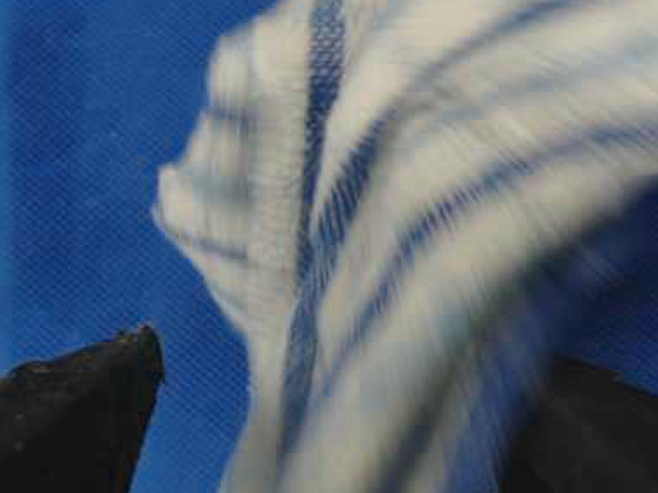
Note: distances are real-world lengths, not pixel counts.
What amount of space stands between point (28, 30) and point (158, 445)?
0.289 ft

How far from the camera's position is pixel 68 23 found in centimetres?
23.1

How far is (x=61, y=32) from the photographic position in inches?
9.10

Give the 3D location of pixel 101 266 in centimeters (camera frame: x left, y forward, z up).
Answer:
(4.5, 22.5, -0.4)

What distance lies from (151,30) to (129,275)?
0.163 feet

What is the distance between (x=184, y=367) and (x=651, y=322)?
91mm

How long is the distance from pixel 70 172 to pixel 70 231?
0.47 inches

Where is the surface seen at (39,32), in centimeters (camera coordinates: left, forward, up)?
(5.9, 23.1, 4.3)

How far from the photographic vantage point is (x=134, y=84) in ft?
0.751

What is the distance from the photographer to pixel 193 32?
0.229 metres

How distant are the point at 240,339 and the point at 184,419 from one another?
0.019 meters

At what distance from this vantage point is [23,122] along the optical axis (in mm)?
229

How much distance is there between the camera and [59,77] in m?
0.230

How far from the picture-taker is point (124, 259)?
22.5 cm

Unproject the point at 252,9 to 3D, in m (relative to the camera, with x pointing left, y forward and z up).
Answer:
(0.015, 0.227, 0.047)

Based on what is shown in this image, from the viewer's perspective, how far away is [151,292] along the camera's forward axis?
224 mm

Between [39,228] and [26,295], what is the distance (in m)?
0.014

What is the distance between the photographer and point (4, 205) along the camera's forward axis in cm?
22.8
